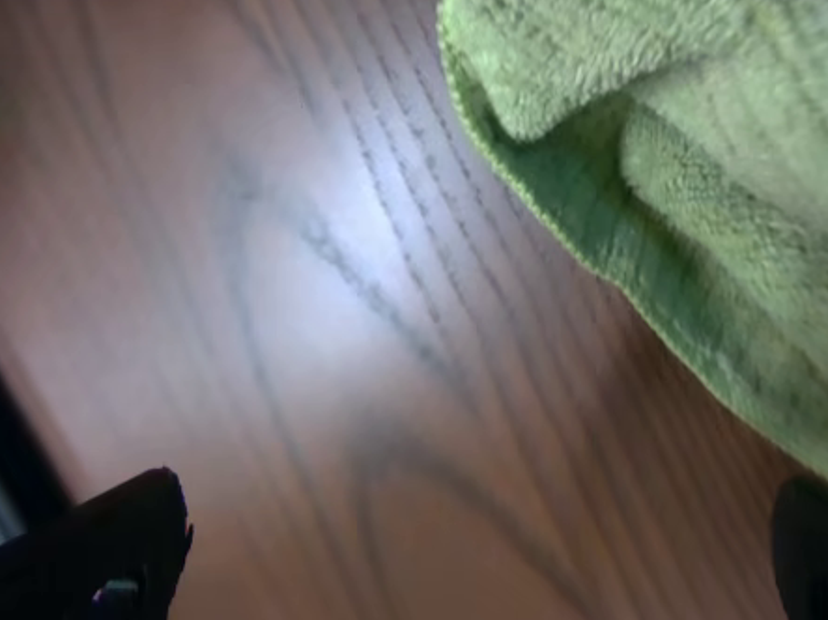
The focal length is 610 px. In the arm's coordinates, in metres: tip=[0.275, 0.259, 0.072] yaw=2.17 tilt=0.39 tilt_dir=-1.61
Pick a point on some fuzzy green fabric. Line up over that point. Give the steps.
Fuzzy green fabric: at (765, 225)
Where the gripper would land: (565, 362)
Error right in the picture ≈ 0.046 m
Error up in the picture ≈ 0.042 m
Picture right, in the arm's axes = (cos(yaw), sin(yaw)) = (cos(2.17), sin(2.17)) = (-0.564, 0.826)
Picture up, in the arm's axes = (-sin(yaw), cos(yaw)) = (-0.826, -0.564)
Move = error right × picture right + error up × picture up = 0.046 × (-0.564, 0.826) + 0.042 × (-0.826, -0.564) = (-0.061, 0.014) m
Goal = tip + move = (0.275, 0.259) + (-0.061, 0.014) = (0.214, 0.273) m
Distance to move = √((-0.061)² + 0.014²) = 0.063 m
Lined up already (within 0.02 m)? 0.063 ≥ 0.02, so no
